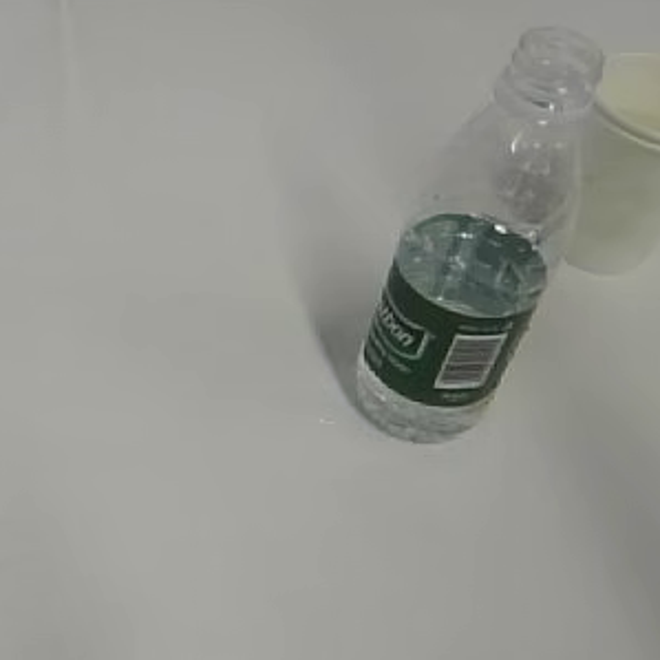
[request] Quick check: is the bottle more than 10 cm wide? Yes or no?
[reply] no
[request] Centring the bottle horizontally in the frame: does it need to travel right or left?
[reply] left
